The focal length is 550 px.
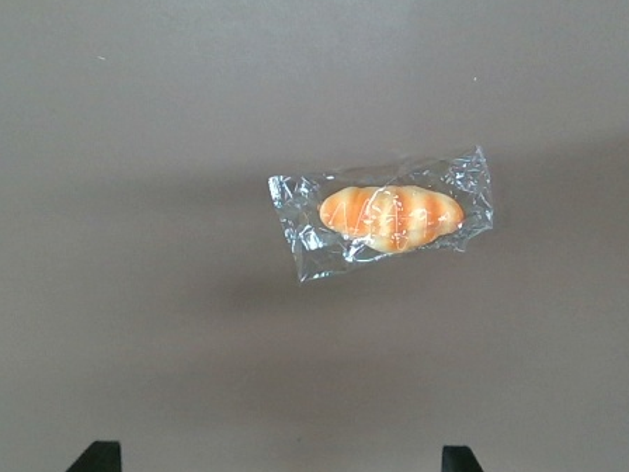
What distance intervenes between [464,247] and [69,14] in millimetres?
418

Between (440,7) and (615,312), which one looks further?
(615,312)

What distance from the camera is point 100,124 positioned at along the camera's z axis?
501 mm

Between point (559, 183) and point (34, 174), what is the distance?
50.1 cm

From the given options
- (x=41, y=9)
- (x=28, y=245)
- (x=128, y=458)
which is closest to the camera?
(x=41, y=9)

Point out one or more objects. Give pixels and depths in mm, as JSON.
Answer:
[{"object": "wrapped bread roll", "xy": [392, 215], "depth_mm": 493}]

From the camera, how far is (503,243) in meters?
0.542

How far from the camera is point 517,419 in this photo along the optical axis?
0.604 m

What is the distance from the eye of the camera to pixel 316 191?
517 millimetres

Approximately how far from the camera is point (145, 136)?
19.88 inches

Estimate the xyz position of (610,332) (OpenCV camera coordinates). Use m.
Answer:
(0.316, 0.103, 0.575)

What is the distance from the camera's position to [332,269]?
541mm

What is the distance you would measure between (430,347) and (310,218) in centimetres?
19.2

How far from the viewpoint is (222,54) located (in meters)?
0.486

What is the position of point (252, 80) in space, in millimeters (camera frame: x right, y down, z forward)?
(-56, -139, 493)

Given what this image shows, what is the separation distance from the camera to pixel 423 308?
561 millimetres

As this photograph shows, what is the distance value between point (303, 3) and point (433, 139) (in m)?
0.167

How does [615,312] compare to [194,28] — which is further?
[615,312]
